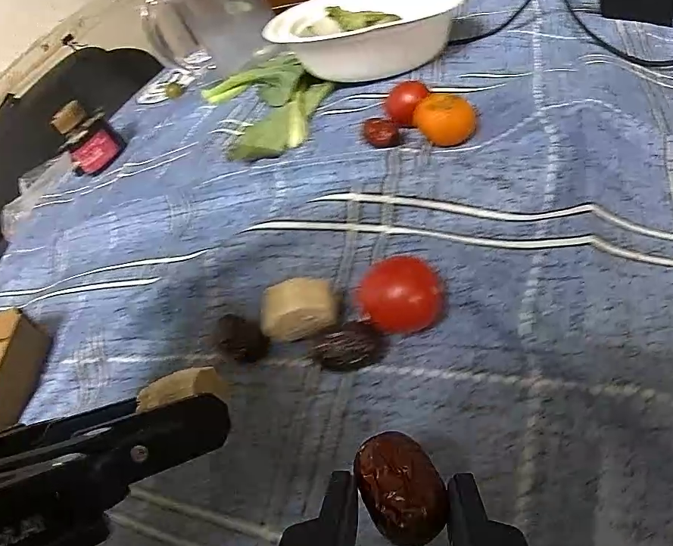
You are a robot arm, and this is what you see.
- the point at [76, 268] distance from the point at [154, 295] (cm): 17.1
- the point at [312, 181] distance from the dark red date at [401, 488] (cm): 19.5
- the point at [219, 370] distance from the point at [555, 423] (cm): 14.6
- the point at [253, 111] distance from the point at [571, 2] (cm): 30.3
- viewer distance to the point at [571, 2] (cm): 34.0
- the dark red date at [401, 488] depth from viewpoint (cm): 10.6
